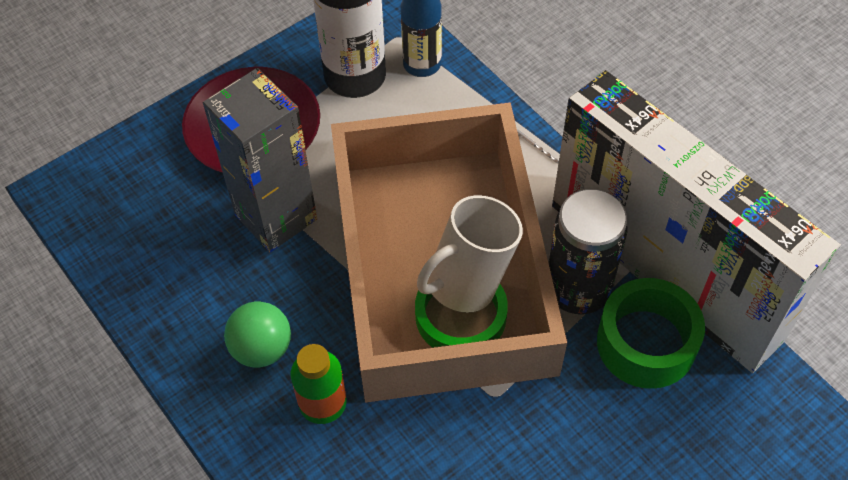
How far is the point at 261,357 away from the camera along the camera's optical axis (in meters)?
1.088

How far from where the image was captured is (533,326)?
1147 millimetres

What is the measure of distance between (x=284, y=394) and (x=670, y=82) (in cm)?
147.6

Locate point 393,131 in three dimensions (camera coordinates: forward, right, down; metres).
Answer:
(1.206, -0.034, -0.119)

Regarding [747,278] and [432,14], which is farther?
[432,14]

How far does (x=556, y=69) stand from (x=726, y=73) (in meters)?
0.363

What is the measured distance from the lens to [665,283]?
1.121m

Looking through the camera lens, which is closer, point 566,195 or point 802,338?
point 566,195

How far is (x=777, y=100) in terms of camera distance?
230.6cm

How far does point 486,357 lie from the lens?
105.8cm

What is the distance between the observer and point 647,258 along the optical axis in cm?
113.8

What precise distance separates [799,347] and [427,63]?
3.440 feet

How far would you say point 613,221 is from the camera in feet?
3.449

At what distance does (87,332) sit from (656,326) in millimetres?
1243

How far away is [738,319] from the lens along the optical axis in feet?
3.531

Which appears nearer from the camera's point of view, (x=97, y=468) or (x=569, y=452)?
(x=569, y=452)

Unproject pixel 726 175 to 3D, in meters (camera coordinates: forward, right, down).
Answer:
(1.017, 0.281, -0.060)

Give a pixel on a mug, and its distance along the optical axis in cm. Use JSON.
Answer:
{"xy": [469, 264], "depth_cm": 105.8}
